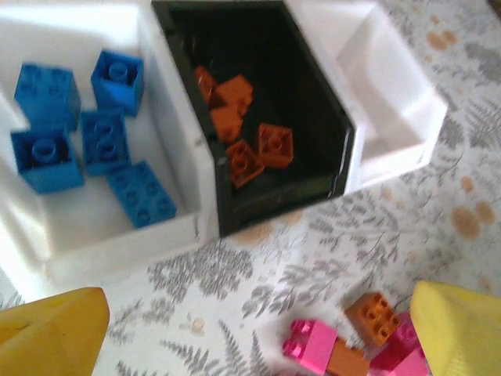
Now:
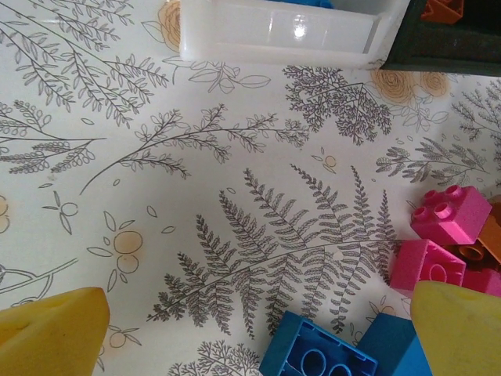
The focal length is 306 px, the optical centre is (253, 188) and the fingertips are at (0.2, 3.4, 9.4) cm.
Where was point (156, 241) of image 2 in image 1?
out of view
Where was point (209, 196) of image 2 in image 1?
out of view
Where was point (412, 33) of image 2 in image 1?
[232, 213]
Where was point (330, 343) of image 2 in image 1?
out of view
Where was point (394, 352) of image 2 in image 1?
out of view
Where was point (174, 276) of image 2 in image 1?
out of view
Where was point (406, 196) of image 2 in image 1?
[276, 328]
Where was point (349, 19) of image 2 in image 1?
[172, 225]
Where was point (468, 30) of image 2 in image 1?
[286, 187]
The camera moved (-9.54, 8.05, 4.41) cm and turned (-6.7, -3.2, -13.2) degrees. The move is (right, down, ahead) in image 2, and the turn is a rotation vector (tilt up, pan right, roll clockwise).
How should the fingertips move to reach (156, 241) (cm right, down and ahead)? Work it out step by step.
Same point in image 1: out of view, so can't triangulate
Depth ≈ 15.0 cm
Right of the camera = (x - centre x) × depth / focal length = (156 - 253) × 15.0 / 306 = -4.8 cm
Down from the camera = (y - centre y) × depth / focal length = (241 - 188) × 15.0 / 306 = 2.6 cm
From the fingertips = (right, down, depth) - fingertips = (-4.8, 2.6, 15.0) - (0.2, 3.4, 9.4) = (-5.0, -0.8, 5.6) cm
Between the fingers? no
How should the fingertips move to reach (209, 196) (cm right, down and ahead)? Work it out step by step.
Same point in image 1: out of view, so can't triangulate
Depth ≈ 16.3 cm
Right of the camera = (x - centre x) × depth / focal length = (209 - 253) × 16.3 / 306 = -2.3 cm
Down from the camera = (y - centre y) × depth / focal length = (196 - 188) × 16.3 / 306 = 0.4 cm
From the fingertips = (right, down, depth) - fingertips = (-2.3, 0.4, 16.3) - (0.2, 3.4, 9.4) = (-2.5, -3.0, 6.9) cm
Between the fingers? no
